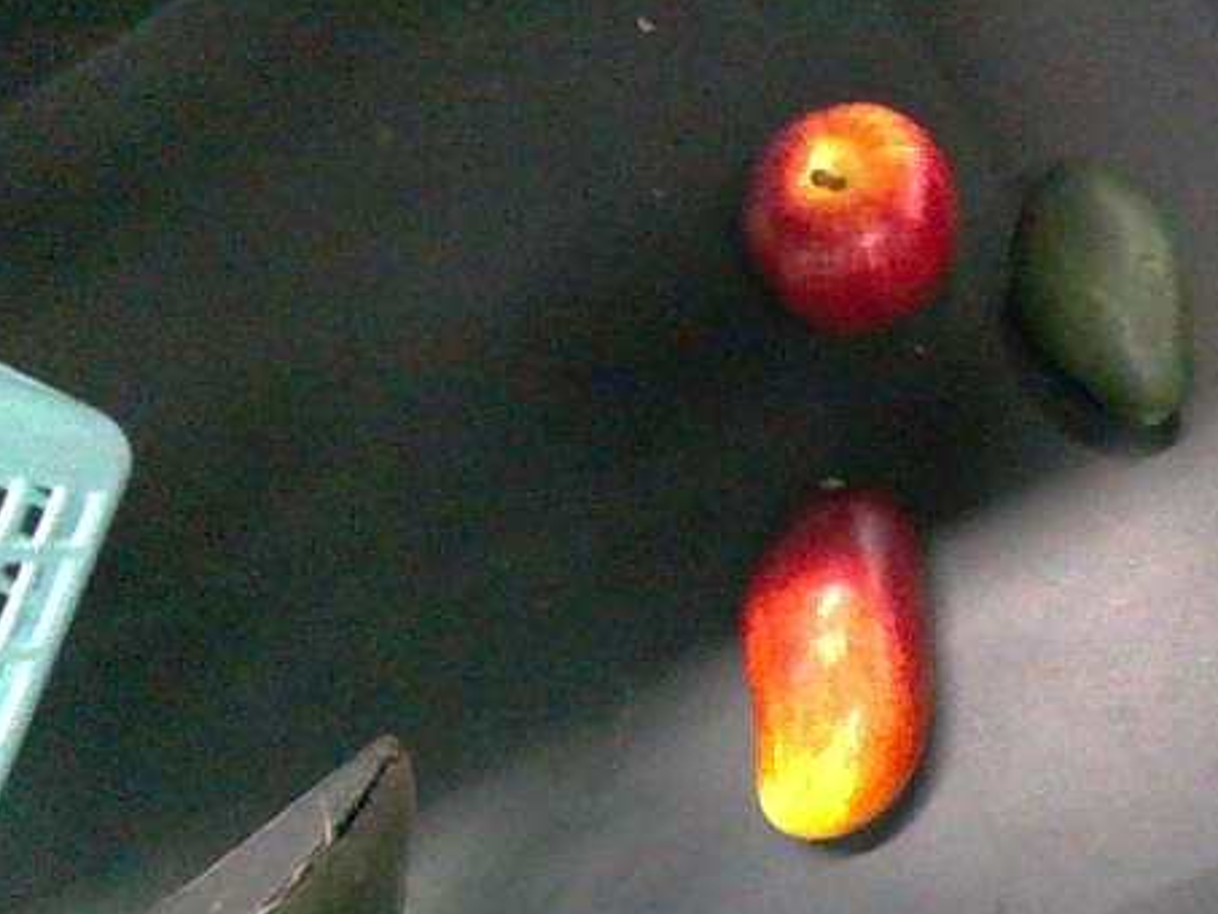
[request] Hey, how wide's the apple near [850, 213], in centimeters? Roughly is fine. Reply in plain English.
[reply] The physical width of the apple near [850, 213] comes out to 8 cm.
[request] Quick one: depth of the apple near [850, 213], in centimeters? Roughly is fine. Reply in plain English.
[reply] Seen from the camera, the apple near [850, 213] lies at a depth of 37 cm.
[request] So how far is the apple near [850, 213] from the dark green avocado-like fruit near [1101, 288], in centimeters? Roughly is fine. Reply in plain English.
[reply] The direct distance between the apple near [850, 213] and the dark green avocado-like fruit near [1101, 288] works out to 9 cm.
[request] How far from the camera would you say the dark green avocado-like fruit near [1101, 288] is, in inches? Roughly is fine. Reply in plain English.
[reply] Along the camera's viewing axis, the dark green avocado-like fruit near [1101, 288] is 14 in out.
